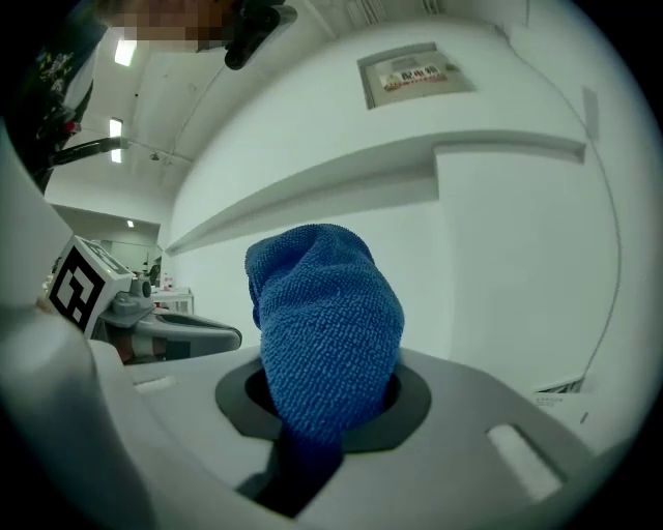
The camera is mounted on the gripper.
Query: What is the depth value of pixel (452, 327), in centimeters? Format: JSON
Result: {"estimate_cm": 36.6}
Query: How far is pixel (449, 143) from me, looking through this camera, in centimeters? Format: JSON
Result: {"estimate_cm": 37.0}
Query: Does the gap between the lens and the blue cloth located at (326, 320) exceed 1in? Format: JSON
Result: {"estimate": true}
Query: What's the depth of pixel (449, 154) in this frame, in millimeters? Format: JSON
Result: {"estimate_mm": 381}
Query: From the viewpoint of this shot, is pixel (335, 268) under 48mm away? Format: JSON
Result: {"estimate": false}
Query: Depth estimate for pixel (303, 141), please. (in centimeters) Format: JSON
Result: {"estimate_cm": 61.9}
